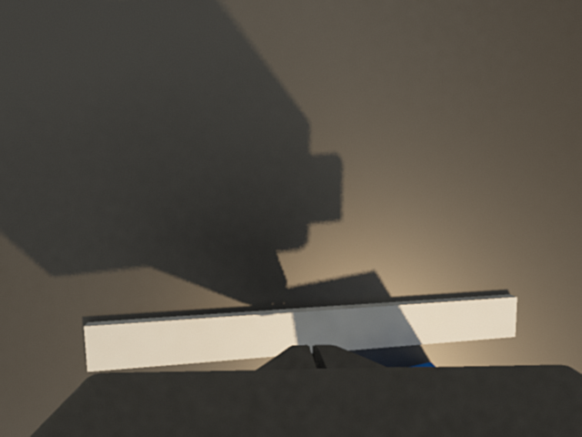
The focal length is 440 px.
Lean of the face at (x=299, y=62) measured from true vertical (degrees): 90°
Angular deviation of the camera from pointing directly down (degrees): 11°
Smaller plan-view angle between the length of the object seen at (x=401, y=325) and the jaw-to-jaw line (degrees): 1°
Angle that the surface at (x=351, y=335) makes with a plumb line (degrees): 90°
